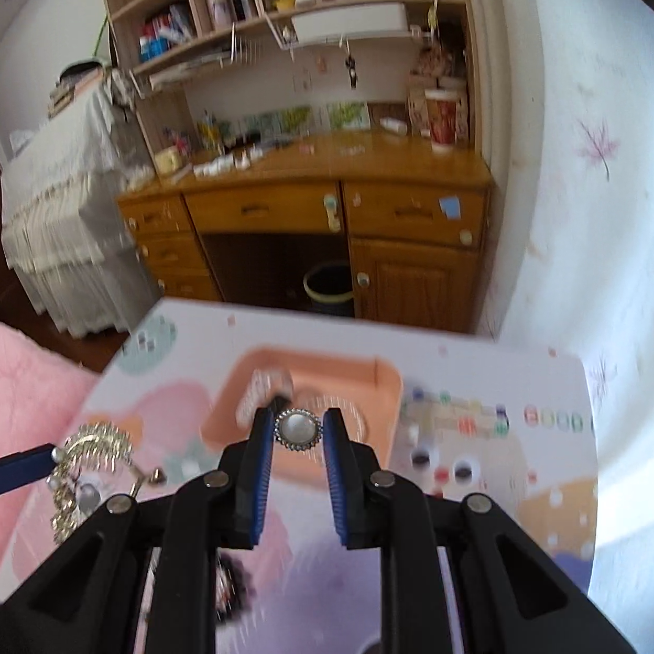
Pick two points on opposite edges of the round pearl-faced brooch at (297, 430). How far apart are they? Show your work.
Actual size ≈ 1.8 cm
Opposite edges: (297, 408), (297, 451)
Size in the image = 451 − 408 = 43 px
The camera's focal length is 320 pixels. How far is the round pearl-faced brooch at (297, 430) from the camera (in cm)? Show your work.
Distance = focal length × actual size / size in the image = 320 × 1.8 / 43 = 13.4 cm
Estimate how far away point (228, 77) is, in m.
0.98
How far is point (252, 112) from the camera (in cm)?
108.5
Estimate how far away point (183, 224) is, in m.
0.95
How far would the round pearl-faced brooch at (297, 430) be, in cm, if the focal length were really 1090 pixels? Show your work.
Distance = focal length × actual size / size in the image = 1090 × 1.8 / 43 = 45.6 cm
